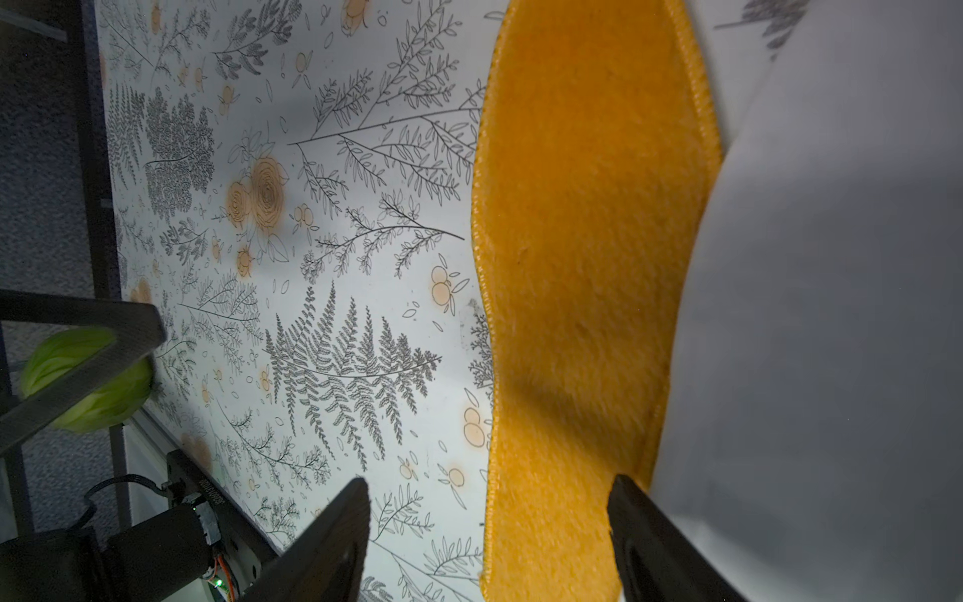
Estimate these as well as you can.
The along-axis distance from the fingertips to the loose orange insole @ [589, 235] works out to 1.8 inches.
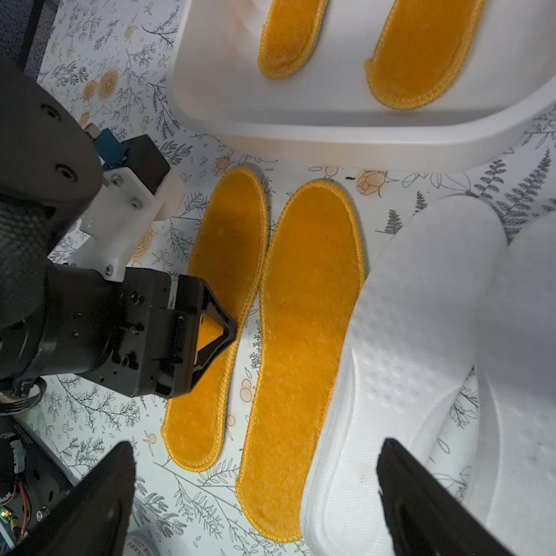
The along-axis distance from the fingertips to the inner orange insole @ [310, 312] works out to 5.1 inches.
